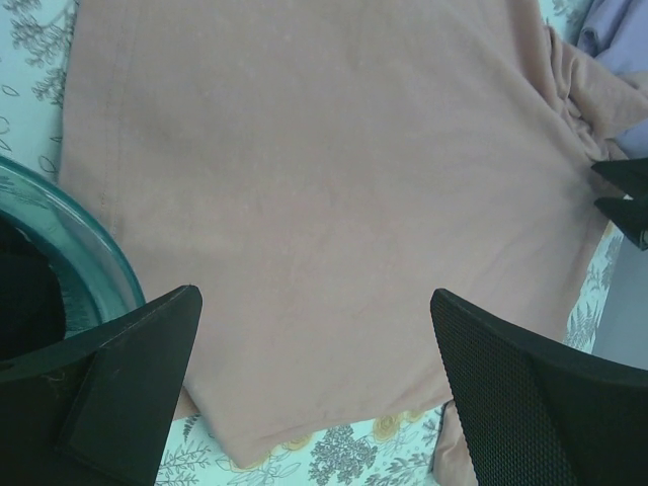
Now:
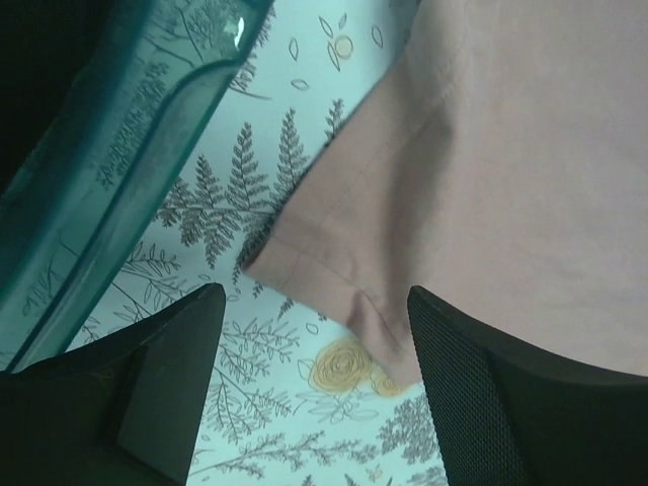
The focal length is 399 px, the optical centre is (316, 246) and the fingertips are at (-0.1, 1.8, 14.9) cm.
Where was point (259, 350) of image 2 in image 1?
[182, 469]
